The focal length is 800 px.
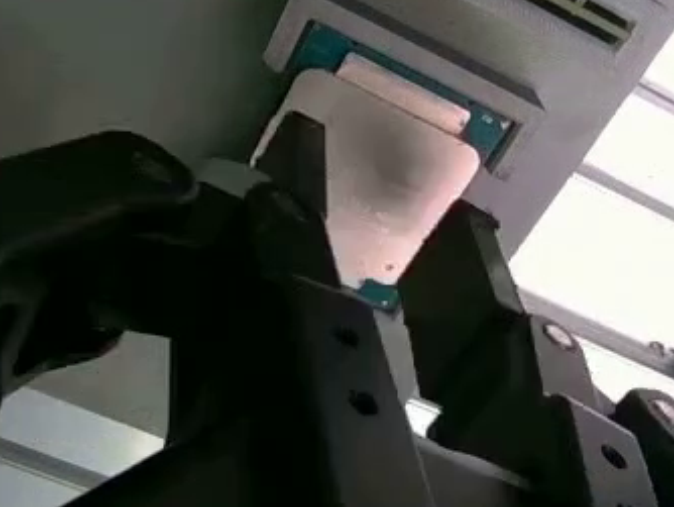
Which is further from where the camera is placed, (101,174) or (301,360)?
(101,174)

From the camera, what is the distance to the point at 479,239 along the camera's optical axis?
0.145 metres

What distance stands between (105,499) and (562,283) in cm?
15.8

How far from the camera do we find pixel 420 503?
0.072 metres

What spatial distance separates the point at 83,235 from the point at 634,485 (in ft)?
0.226

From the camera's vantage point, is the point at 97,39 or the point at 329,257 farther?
the point at 97,39

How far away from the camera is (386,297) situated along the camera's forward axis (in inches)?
7.26

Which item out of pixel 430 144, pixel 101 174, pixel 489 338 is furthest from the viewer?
pixel 430 144

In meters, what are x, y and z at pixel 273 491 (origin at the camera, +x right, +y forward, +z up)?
(-0.006, 0.074, -0.022)

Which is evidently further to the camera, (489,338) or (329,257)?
(489,338)

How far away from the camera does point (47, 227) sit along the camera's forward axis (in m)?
0.088

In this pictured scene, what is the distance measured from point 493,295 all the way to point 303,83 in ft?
0.189

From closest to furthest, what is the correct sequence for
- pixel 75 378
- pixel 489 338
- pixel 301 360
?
1. pixel 301 360
2. pixel 489 338
3. pixel 75 378

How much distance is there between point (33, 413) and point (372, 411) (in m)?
0.179

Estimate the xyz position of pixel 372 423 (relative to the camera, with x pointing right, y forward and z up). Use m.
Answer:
(0.003, 0.078, -0.016)

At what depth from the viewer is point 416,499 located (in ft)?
0.236

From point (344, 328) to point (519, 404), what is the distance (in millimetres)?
34

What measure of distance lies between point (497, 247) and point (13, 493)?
18.3 cm

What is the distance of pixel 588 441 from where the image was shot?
94mm

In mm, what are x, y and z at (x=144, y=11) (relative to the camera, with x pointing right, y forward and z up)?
(-40, 166, 51)

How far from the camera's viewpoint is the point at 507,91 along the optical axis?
0.533 feet

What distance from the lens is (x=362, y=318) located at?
0.307 ft

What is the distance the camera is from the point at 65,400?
22.2 centimetres
